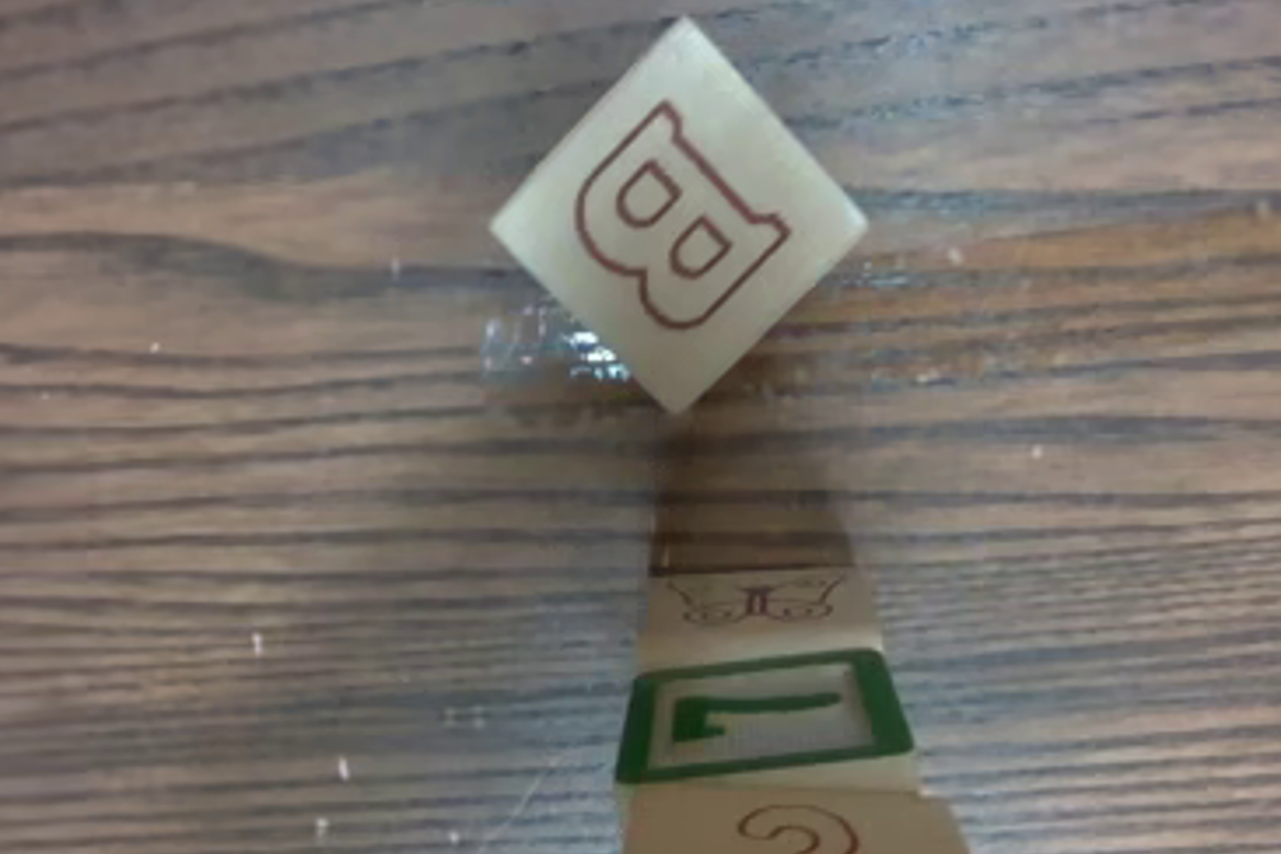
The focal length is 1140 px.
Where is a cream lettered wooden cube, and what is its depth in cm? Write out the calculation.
Position in the image: (677, 218)
Edges: (581, 317), (779, 119)
Apparent span = sqrt((779 - 581)^2 + (317 - 119)^2) = 280 px
Physical span: about 2.9 cm
Depth = focal length * physical span / apparent span = 1140 * 2.9 / 280 = 11.8 cm
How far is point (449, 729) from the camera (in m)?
0.171
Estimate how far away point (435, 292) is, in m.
0.152
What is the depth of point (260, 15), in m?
0.141
